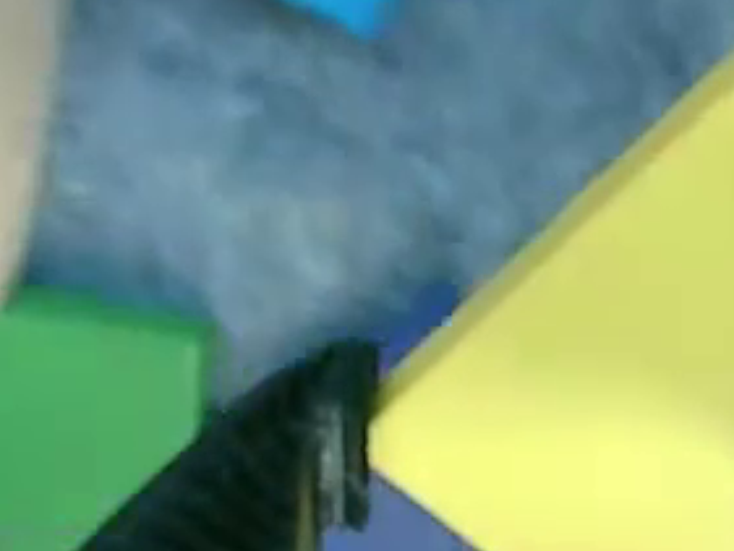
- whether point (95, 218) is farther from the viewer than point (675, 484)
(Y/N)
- Y
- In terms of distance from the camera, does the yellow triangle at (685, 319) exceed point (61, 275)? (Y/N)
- N
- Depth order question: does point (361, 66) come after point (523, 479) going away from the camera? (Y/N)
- Y
